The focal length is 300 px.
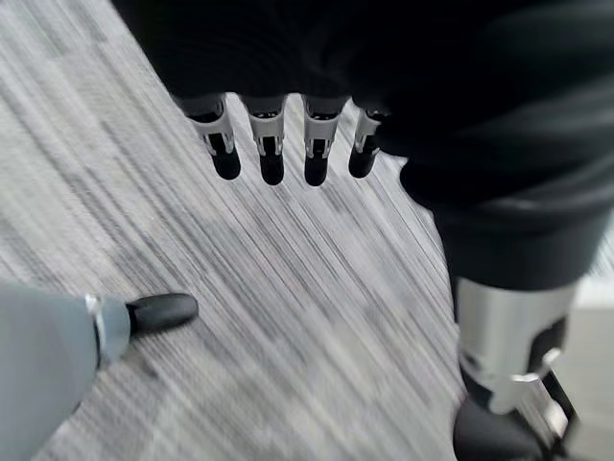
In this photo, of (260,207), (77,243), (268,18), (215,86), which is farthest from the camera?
(260,207)

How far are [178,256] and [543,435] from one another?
48.86 inches

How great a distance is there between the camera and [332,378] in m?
0.675

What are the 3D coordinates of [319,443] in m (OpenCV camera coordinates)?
(0.014, 0.415, 0.646)

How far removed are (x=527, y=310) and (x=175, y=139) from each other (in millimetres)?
667

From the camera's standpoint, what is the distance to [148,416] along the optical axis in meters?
0.523

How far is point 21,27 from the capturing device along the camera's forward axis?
1.721 ft

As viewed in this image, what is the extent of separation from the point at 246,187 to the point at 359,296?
366 mm

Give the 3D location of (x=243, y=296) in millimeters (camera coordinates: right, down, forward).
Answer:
(-144, 98, 615)

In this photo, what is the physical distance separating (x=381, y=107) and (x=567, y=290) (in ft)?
0.180

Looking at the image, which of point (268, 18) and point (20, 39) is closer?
point (268, 18)

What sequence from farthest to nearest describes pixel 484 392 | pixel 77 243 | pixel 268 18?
1. pixel 77 243
2. pixel 484 392
3. pixel 268 18

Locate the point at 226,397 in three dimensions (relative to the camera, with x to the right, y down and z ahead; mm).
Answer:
(-166, 285, 579)

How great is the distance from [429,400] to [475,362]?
81.7 cm

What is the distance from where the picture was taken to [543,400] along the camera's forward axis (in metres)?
1.005

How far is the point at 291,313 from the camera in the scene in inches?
25.74

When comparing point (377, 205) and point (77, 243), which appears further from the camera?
point (377, 205)

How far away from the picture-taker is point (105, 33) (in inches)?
22.81

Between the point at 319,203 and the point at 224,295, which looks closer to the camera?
the point at 224,295

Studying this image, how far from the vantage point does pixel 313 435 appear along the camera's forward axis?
64.1 centimetres

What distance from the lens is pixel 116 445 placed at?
50.0cm

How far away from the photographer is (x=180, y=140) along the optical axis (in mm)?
607

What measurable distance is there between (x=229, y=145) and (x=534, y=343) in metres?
0.143
